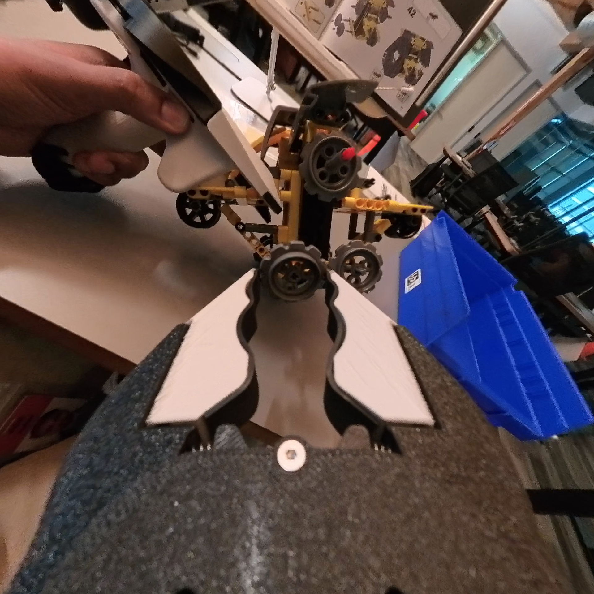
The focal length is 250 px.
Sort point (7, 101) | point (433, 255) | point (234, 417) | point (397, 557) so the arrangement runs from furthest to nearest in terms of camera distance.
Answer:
point (433, 255), point (7, 101), point (234, 417), point (397, 557)

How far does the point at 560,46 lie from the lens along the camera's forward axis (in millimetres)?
4406

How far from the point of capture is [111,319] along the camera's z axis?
16.8 cm

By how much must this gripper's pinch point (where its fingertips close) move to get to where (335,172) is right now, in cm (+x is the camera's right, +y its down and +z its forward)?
(2.4, -6.3, 0.3)

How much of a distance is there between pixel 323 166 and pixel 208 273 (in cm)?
13.8

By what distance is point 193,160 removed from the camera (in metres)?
0.159

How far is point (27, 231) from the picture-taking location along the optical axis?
0.552ft

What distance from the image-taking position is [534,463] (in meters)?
1.778

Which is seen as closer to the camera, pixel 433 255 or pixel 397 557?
pixel 397 557

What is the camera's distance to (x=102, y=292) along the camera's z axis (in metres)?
0.174

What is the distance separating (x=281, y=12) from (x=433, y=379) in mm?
549

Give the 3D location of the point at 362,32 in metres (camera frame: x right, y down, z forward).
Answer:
(0.101, -0.405, 0.382)

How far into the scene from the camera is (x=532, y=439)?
0.313 metres

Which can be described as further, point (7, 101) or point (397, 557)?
point (7, 101)

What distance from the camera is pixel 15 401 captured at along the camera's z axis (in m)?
0.230

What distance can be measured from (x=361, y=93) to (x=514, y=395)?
1.389 feet

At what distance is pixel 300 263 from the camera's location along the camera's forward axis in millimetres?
137

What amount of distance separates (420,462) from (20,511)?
12.04 inches

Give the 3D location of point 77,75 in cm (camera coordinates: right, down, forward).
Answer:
(-11.6, -11.7, 13.2)

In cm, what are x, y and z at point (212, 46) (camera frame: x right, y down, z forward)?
(-18.1, -53.8, 53.6)

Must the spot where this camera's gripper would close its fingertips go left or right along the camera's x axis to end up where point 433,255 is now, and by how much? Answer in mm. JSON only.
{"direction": "right", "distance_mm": 207}

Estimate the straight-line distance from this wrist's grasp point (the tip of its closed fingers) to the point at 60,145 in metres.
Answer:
0.175

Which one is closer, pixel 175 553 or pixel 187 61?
pixel 175 553

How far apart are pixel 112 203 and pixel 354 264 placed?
211 millimetres

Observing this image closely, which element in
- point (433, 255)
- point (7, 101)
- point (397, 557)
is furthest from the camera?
point (433, 255)

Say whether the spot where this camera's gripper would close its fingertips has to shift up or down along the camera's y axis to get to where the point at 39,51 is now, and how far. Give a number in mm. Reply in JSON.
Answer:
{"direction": "up", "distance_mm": 113}

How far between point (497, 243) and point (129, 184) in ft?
7.717
